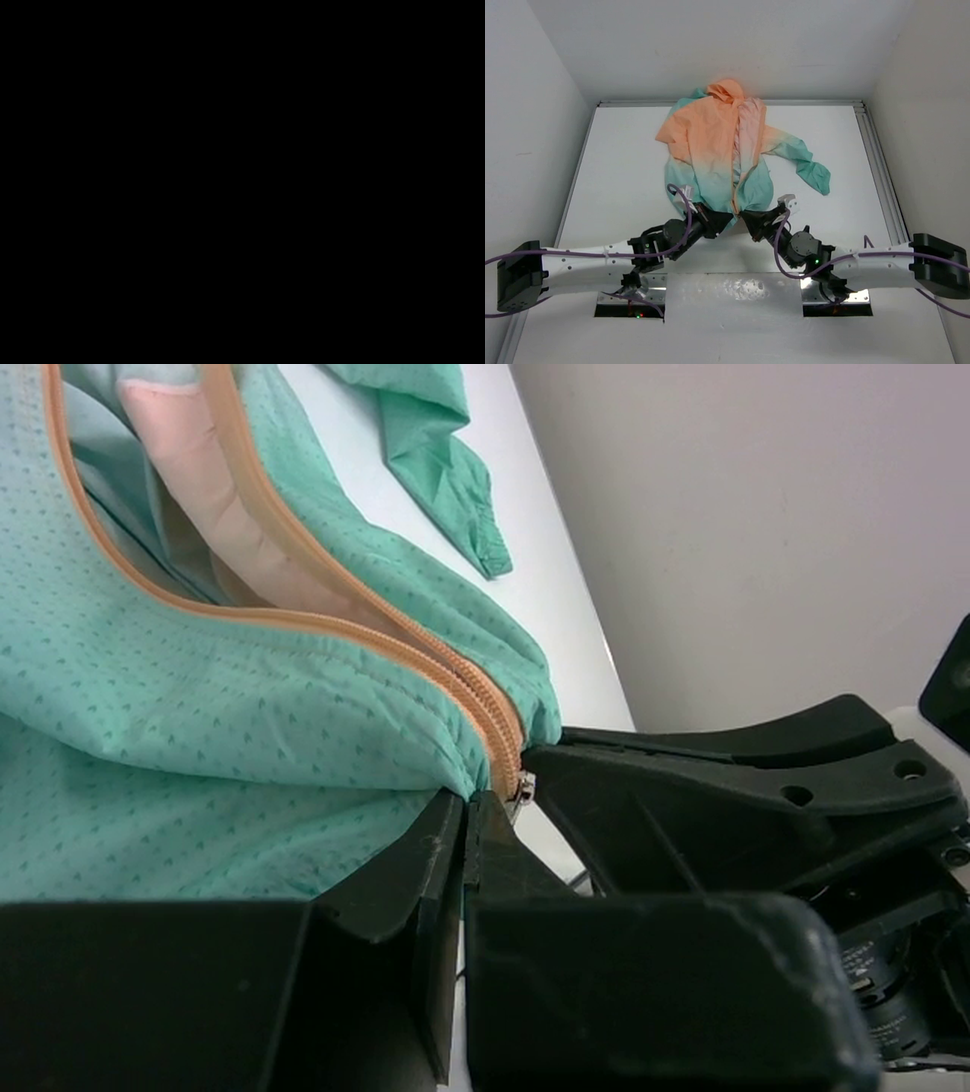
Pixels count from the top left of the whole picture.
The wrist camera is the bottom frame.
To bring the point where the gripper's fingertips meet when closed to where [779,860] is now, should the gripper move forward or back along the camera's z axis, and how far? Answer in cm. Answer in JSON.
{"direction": "forward", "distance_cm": 2.7}

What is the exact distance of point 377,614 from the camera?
0.18 m

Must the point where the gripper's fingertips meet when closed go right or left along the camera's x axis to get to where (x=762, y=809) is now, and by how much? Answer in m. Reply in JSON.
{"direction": "right", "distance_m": 0.086}

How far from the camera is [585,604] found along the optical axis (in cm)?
67.1

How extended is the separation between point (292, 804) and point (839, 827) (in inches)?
6.25

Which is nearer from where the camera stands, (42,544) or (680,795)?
(680,795)

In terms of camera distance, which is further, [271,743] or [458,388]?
[458,388]

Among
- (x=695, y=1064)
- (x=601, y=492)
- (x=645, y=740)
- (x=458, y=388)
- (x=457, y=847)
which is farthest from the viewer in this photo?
(x=601, y=492)

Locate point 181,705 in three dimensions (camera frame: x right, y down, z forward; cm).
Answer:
(-9.0, -0.9, 17.1)

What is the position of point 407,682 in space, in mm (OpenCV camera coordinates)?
(-21, -14, 153)

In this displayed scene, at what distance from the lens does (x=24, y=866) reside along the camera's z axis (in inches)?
7.06

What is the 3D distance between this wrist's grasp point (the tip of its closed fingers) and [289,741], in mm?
49

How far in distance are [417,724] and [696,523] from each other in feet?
2.11

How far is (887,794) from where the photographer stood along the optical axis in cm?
16.9

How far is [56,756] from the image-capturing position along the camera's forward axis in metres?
0.19

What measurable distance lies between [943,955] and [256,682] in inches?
9.35

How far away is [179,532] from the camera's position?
0.899 feet

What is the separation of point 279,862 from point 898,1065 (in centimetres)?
24.2

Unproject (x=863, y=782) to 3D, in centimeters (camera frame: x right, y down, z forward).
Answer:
(11.1, 1.4, 17.5)

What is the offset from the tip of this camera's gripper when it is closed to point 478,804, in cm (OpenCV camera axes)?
(0.3, -0.2, -2.1)

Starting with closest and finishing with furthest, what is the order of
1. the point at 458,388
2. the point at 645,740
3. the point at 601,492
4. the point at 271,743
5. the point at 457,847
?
1. the point at 457,847
2. the point at 271,743
3. the point at 645,740
4. the point at 458,388
5. the point at 601,492

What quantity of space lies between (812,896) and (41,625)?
0.26 meters

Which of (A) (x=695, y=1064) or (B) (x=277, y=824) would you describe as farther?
(B) (x=277, y=824)

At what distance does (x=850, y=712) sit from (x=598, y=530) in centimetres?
60.4

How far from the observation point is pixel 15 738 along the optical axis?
0.20 metres

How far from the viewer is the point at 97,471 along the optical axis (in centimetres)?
27.2

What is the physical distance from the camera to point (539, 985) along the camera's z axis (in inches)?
1.23
